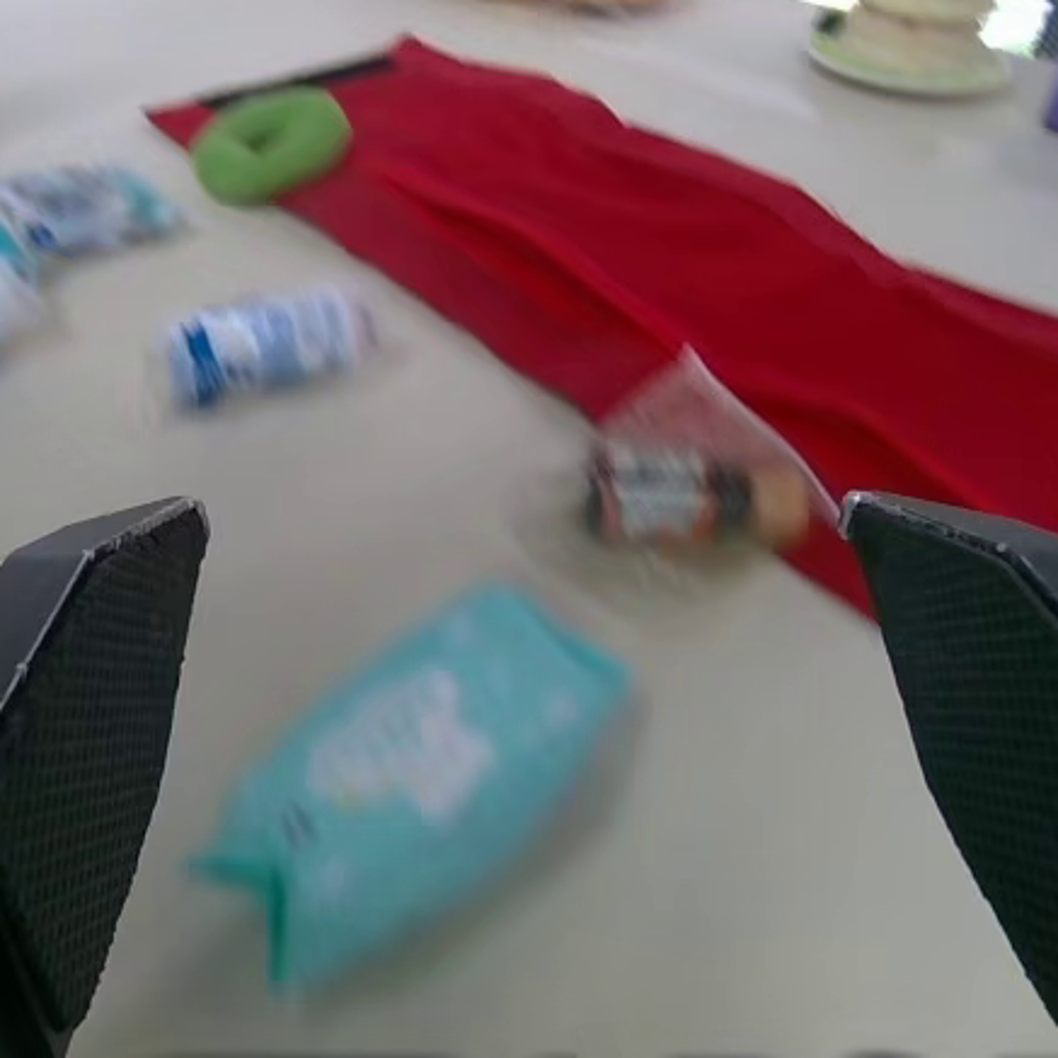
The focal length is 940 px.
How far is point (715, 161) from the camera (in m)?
0.444
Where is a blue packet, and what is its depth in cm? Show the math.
Position in the image: (429, 766)
Endpoints: (265, 905), (584, 641)
Size in the image = √((584 − 265)² + (905 − 641)²) = 414 px
Physical size ≈ 9.2 cm
Distance = focal length × physical size ÷ size in the image = 940 × 9.2 ÷ 414 = 20.9 cm
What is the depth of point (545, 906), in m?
0.195
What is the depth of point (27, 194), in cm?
40.8
